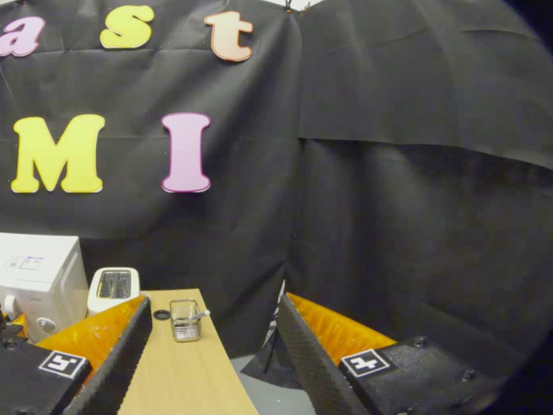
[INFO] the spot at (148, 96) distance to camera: 73.0 centimetres.
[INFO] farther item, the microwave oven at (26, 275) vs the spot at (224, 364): The spot at (224, 364).
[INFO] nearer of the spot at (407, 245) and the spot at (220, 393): The spot at (220, 393).
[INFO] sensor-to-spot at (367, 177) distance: 79.6 centimetres.
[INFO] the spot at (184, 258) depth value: 89.9 centimetres.
